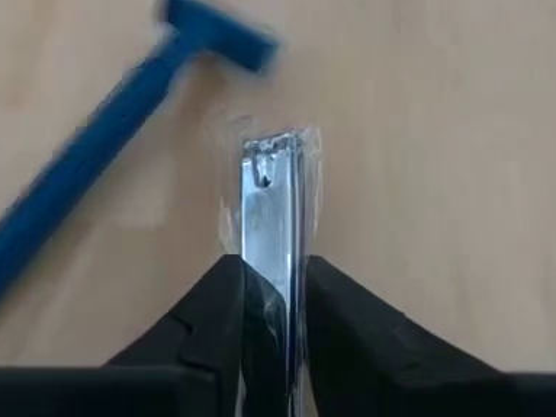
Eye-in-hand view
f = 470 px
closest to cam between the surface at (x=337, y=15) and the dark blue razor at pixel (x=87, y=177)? dark blue razor at pixel (x=87, y=177)
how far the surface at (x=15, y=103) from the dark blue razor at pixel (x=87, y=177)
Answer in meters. 0.041
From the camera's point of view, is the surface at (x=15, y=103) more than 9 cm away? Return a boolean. true
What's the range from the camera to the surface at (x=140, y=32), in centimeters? 14.3
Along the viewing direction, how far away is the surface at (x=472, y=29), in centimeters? 15.2
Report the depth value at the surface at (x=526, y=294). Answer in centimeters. 11.9
